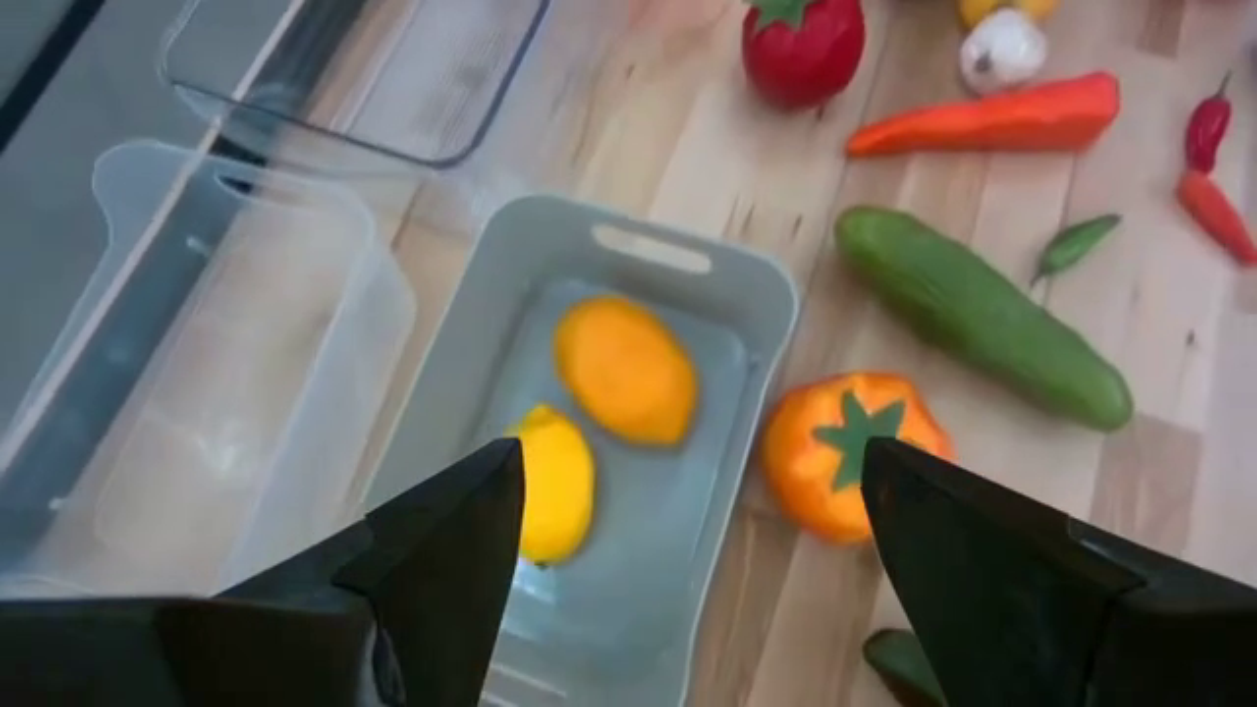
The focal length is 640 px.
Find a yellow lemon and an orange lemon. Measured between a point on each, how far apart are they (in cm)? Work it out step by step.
Yellow lemon: pixel (550, 482), depth ≈ 27.6 cm
Orange lemon: pixel (627, 368), depth ≈ 27.9 cm
Difference across the image ≈ 5.9 cm
Depth difference = 27.9 - 27.6 = 0.3 cm
Total distance = sqrt(difference across the image^2 + depth difference^2) = sqrt(5.9^2 + 0.3^2) = 5.9 cm
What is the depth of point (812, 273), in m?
0.349
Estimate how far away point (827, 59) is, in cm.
33.2
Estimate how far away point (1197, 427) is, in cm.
32.0
